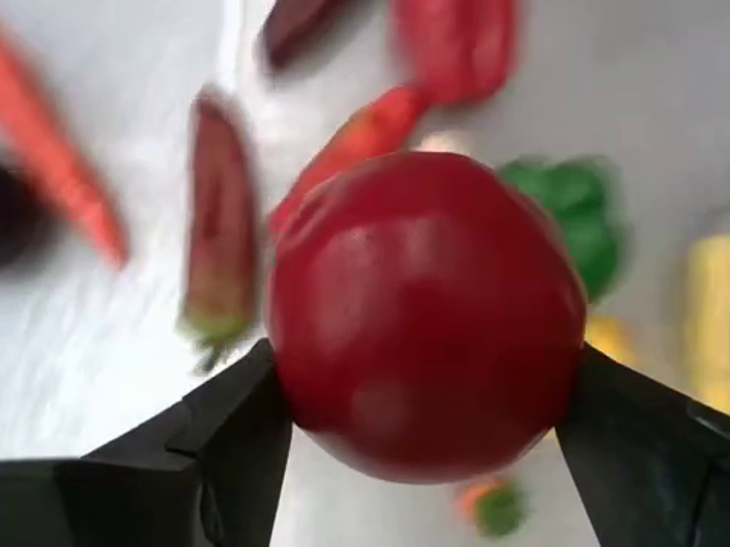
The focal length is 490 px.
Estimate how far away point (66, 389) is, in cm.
25.2
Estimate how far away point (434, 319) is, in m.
0.07
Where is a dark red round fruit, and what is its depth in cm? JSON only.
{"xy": [428, 297], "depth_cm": 6.9}
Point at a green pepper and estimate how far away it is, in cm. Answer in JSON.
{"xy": [571, 184], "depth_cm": 21.4}
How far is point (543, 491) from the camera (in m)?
0.28
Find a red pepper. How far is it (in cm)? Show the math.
Pixel: (455, 32)
Edge pixels: (405, 52), (514, 52)
Apparent size = 514 − 405 = 109 px
Physical size ≈ 6.1 cm
Distance from the camera = focal length × physical size ÷ apparent size = 490 × 6.1 ÷ 109 = 27.4 cm
